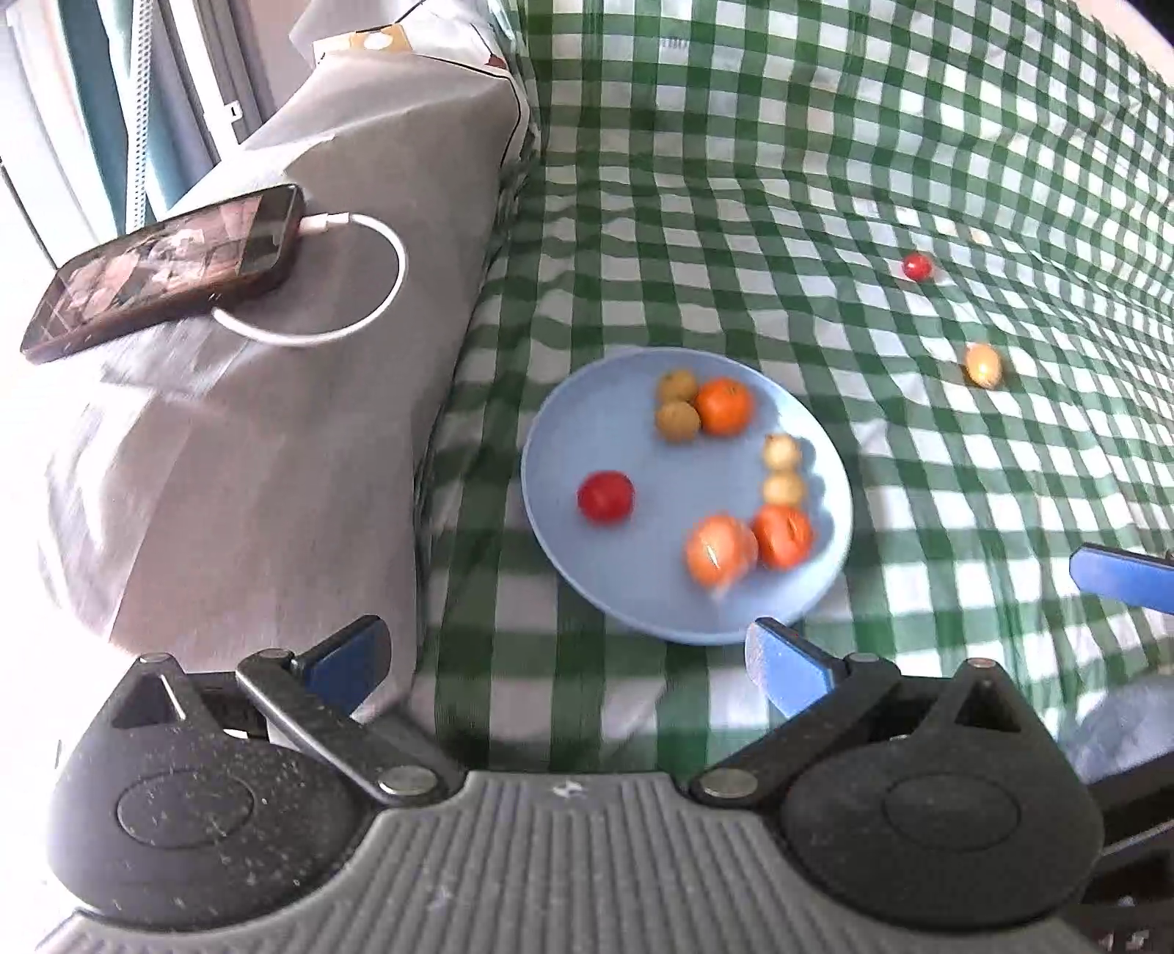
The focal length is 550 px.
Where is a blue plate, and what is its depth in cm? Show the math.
Pixel: (593, 425)
Edge pixels: (538, 412), (834, 578)
Apparent size = sqrt((834 - 538)^2 + (578 - 412)^2) = 339 px
True size ≈ 19.5 cm
Distance from the camera = focal length * true size / apparent size = 550 * 19.5 / 339 = 31.6 cm
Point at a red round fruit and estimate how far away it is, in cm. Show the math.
Pixel: (605, 494)
Edge pixels: (577, 497), (633, 497)
Apparent size = 633 - 577 = 56 px
True size ≈ 3.1 cm
Distance from the camera = focal length * true size / apparent size = 550 * 3.1 / 56 = 30.4 cm
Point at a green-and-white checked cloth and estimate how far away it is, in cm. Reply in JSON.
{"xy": [739, 177], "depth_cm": 52.4}
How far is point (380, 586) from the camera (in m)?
0.209
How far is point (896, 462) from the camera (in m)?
0.342
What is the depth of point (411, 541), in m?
0.244
